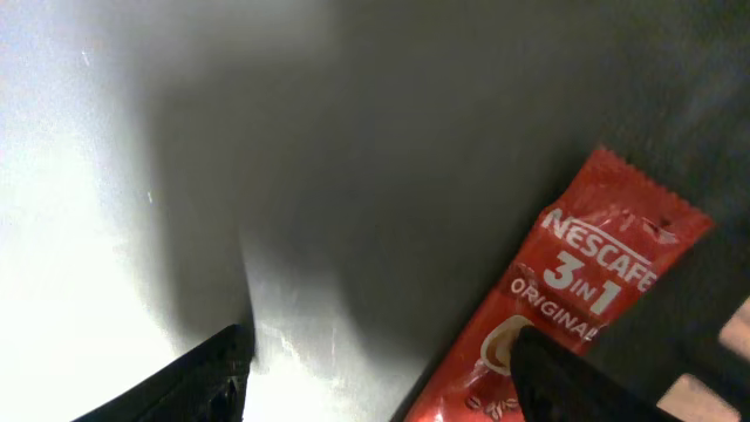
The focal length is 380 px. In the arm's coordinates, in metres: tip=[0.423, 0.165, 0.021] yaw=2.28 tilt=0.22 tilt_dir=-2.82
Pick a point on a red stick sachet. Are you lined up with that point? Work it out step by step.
Red stick sachet: at (611, 236)
Where the gripper would land: (373, 342)
Offset right in the image: about 0.049 m
Offset up in the image: about 0.032 m
Image right, in the arm's axes = (cos(yaw), sin(yaw)) = (cos(2.28), sin(2.28)) = (-0.651, 0.759)
Image up, in the arm's axes = (-sin(yaw), cos(yaw)) = (-0.759, -0.651)
Move = offset right * image right + offset up * image up = 0.049 * (-0.651, 0.759) + 0.032 * (-0.759, -0.651) = (-0.056, 0.016) m
Target = tip + move = (0.423, 0.165) + (-0.056, 0.016) = (0.367, 0.181) m
Distance to move = sqrt((-0.056)^2 + 0.016^2) = 0.058 m
Lined up (within 0.02 m)? 0.058 >= 0.02, so no
